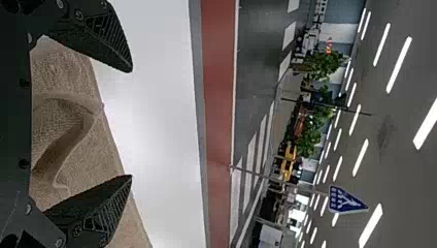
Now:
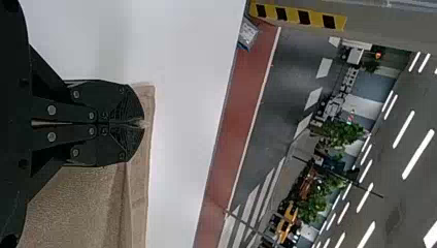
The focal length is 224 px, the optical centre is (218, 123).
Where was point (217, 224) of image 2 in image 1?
[225, 181]
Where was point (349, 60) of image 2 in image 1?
out of view
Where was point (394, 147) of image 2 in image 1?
[374, 65]
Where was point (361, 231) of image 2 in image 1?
[356, 151]
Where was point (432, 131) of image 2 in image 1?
[409, 39]
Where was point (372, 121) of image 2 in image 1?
[350, 44]
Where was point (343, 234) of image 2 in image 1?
[341, 157]
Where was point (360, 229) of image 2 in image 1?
[355, 150]
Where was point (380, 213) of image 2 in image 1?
[371, 130]
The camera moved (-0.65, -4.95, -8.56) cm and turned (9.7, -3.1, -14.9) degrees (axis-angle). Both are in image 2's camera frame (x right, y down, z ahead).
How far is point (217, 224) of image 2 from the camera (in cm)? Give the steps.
Same point in image 1: (225, 181)
Lens distortion: small
Corrected for the turn = (225, 181) rotated by (-9.7, 3.1, 14.9) degrees = (217, 225)
Disparity in y = 225 − 224 = 1 px, too small to triangulate
Estimated depth ≈ 375.2 cm
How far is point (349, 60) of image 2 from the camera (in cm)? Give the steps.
Same point in image 1: out of view, so can't triangulate
Estimated depth ≈ 889.9 cm
